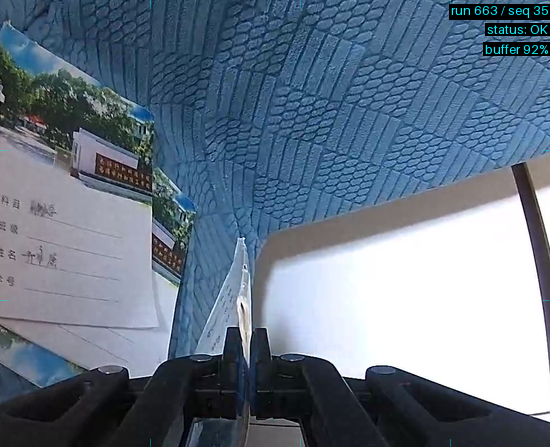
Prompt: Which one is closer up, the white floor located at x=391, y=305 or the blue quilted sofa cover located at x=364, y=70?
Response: the blue quilted sofa cover

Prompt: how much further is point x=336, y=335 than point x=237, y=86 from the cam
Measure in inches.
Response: about 5.4 inches

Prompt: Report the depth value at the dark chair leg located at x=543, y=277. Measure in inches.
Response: about 16.6 inches

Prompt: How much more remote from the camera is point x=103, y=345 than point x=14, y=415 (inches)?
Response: about 7.8 inches

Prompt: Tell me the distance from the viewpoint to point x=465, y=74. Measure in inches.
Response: about 13.0 inches

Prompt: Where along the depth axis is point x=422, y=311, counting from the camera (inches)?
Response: about 18.3 inches

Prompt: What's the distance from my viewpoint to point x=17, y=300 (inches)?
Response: about 8.3 inches

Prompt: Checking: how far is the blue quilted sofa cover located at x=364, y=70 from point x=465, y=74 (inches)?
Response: about 3.7 inches

